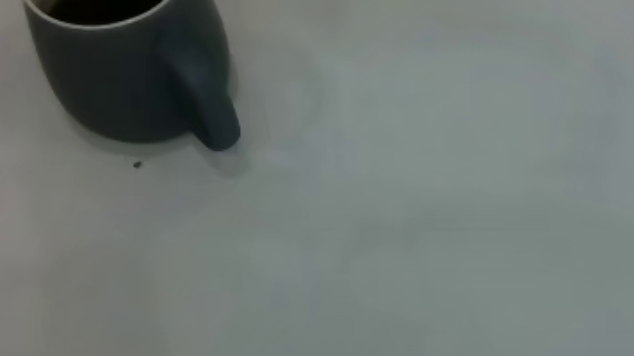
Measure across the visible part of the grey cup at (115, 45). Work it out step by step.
Physical span ≈ 9.2 cm
Endpoints: (43, 68), (220, 14)
Span in pixels = √((220 − 43)² + (68 − 14)²) = 185 px
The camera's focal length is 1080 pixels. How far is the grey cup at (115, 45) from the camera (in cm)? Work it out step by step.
Depth = focal length × physical span ÷ span in pixels = 1080 × 9.2 ÷ 185 = 53.7 cm
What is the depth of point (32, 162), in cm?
57.6
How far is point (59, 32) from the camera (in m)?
0.52
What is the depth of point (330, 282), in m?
0.54
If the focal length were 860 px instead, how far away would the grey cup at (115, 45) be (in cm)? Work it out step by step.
Depth = focal length × physical span ÷ span in pixels = 860 × 9.2 ÷ 185 = 42.8 cm
